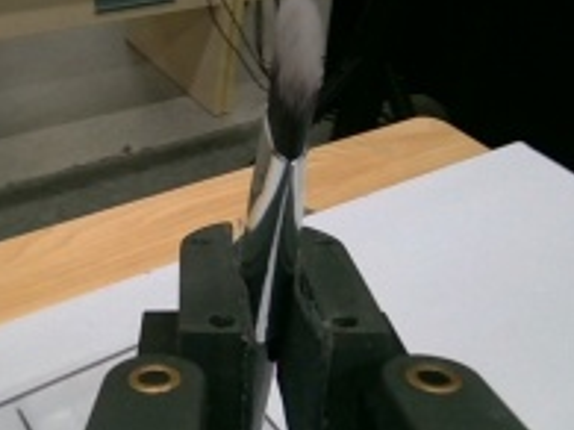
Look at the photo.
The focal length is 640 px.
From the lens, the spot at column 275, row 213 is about 89 mm away.
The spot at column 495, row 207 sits 556 mm from the camera.
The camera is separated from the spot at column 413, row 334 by 423 mm.
